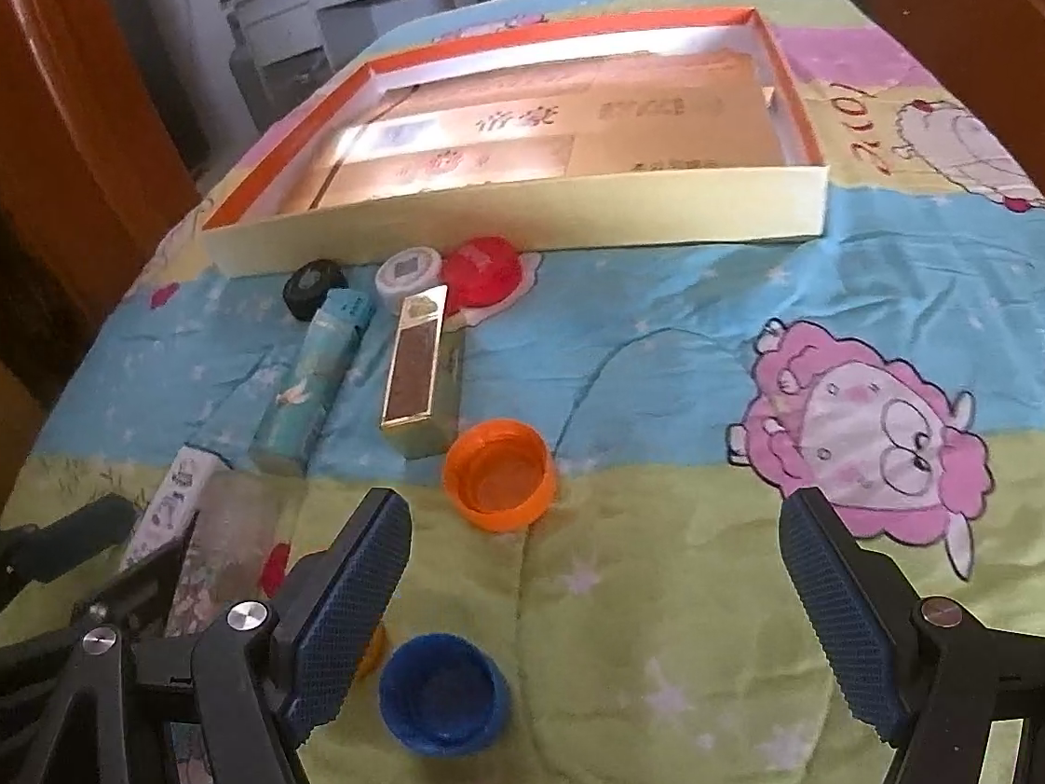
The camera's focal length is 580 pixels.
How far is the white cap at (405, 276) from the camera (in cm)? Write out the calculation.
Real size ~ 3.0 cm
Opposite edges: (378, 296), (438, 253)
Size in the image = sqrt((438 - 378)**2 + (296 - 253)**2) = 74 px
Depth = focal length * real size / size in the image = 580 * 3.0 / 74 = 23.5 cm
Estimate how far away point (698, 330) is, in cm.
18.9
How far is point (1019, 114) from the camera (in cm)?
52.6
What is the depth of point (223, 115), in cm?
227.6
